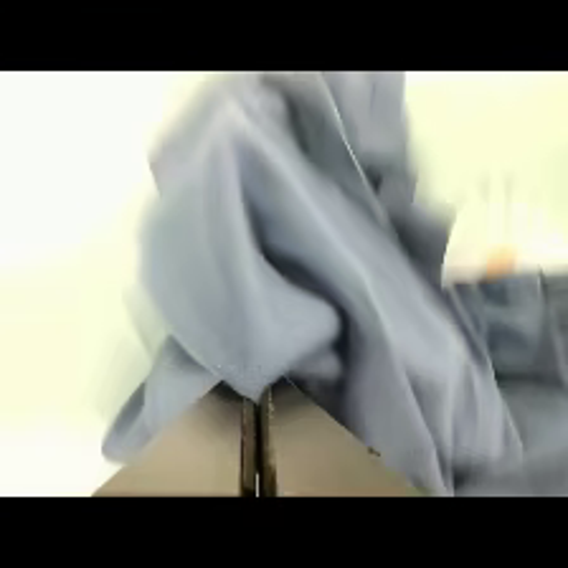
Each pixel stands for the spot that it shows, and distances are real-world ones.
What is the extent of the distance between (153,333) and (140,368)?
0.022 metres

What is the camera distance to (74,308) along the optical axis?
1.150ft

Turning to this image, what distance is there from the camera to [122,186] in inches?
14.00

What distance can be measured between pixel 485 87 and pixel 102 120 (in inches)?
10.07

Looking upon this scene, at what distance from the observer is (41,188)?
1.122 feet

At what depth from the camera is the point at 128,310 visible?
1.178 ft

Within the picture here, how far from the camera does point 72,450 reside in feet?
1.145

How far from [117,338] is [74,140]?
4.57 inches

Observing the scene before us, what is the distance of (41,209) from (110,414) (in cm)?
12.4

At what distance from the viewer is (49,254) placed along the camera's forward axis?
1.133ft

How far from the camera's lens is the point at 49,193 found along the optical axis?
34.4 cm

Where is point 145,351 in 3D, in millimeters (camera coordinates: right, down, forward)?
(-70, 34, 362)

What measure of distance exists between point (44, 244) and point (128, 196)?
0.055m

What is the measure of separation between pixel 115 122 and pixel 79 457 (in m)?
0.194

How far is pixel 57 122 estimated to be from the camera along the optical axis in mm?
342

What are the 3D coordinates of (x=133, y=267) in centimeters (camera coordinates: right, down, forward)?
(-7.7, -1.6, 36.0)

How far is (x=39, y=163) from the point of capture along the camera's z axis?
0.341m

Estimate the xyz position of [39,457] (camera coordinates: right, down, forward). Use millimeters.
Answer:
(-127, 93, 344)
